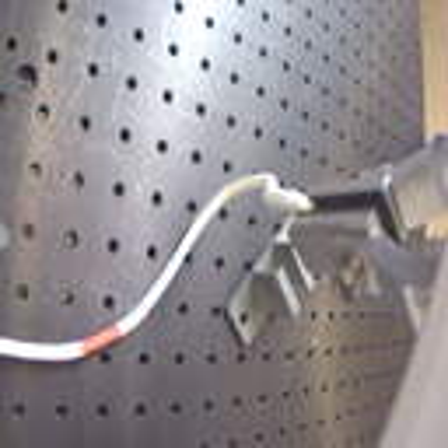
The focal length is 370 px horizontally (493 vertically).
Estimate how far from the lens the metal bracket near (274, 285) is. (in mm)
245
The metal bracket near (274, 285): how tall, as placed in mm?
29
